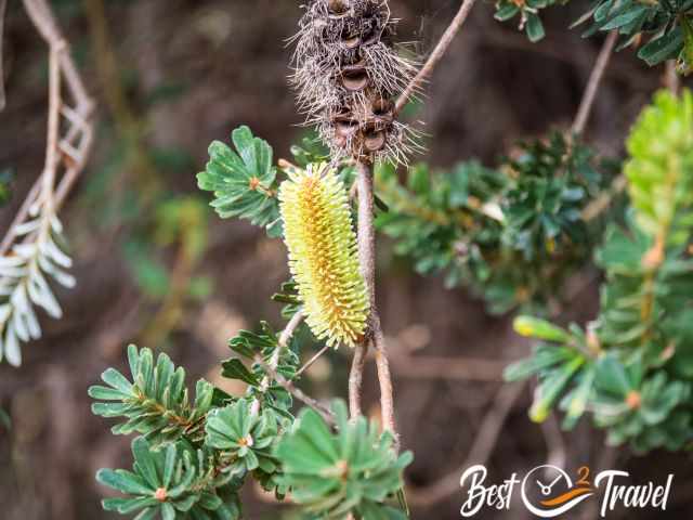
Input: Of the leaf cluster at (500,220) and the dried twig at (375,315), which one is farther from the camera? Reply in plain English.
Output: the leaf cluster
